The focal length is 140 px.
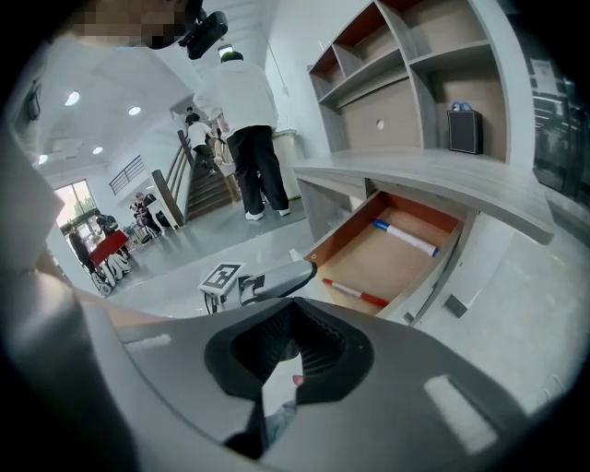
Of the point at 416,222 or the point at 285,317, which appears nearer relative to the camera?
the point at 285,317

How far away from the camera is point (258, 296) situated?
0.511 ft

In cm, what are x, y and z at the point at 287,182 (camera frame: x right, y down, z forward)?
(-10.0, -56.6, 153.3)

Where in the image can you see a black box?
(463, 130)

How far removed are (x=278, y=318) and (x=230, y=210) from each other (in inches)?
90.63

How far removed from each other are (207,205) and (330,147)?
111.29 inches

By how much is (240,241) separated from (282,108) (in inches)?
76.73

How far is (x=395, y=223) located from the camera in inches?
10.10

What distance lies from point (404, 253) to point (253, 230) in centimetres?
113.7

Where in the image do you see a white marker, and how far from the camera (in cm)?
(406, 239), 21.5 cm

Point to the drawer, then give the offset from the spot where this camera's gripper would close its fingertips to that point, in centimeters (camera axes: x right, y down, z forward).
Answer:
[387,263], offset (17.1, 0.2, 11.4)

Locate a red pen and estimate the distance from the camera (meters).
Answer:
[373, 300], 0.195 meters

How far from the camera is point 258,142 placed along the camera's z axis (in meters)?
0.971

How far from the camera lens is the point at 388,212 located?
0.927ft

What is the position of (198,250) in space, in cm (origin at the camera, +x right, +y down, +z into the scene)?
(-95.9, 17.5, 120.6)

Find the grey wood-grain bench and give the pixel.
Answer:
(433, 176)

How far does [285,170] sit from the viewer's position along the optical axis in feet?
4.811

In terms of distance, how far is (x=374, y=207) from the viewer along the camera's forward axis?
0.926 feet

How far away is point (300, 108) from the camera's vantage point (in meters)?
1.189

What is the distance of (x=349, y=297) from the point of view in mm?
225

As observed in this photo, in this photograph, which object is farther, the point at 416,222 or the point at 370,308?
the point at 416,222

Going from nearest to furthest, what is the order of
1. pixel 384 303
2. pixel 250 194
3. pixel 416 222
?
pixel 384 303 < pixel 416 222 < pixel 250 194
